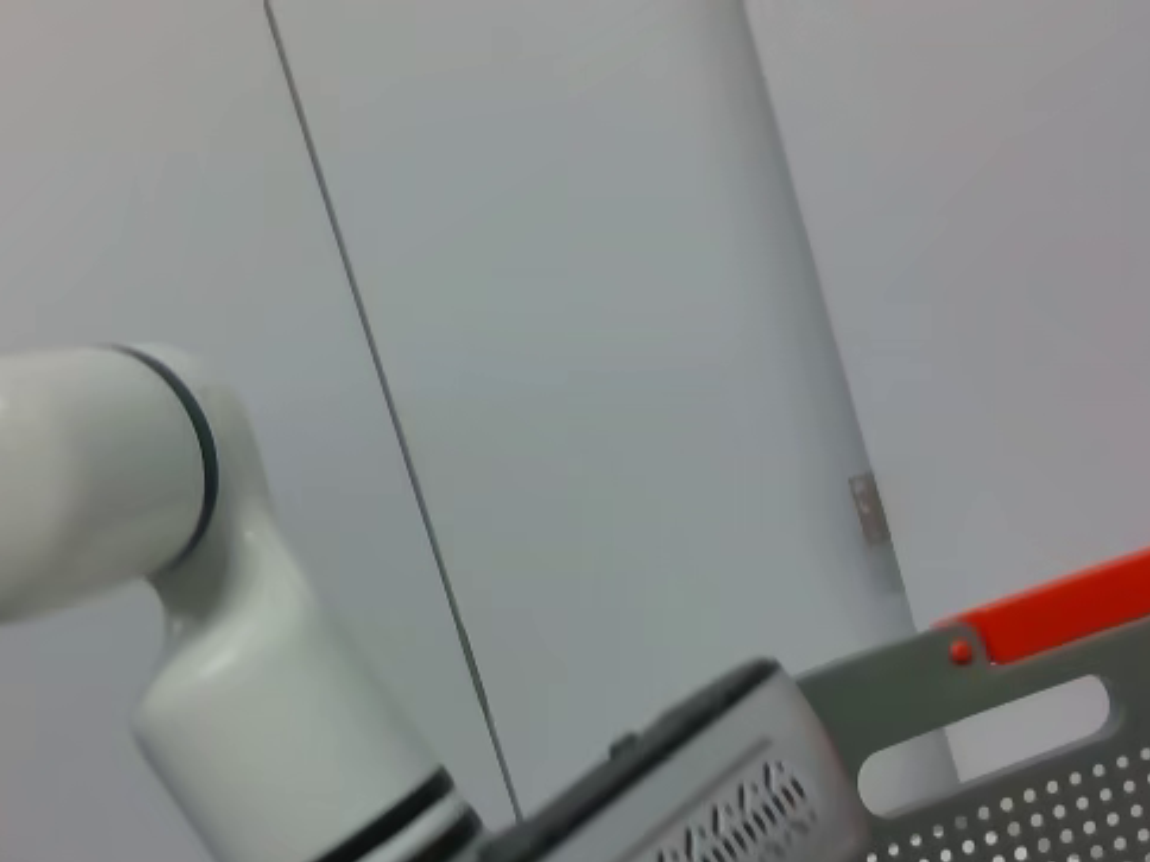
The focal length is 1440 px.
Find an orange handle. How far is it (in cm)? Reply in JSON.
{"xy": [1132, 587], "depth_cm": 56.7}
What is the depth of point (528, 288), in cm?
83.4
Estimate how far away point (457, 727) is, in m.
0.855
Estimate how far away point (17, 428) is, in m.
0.307
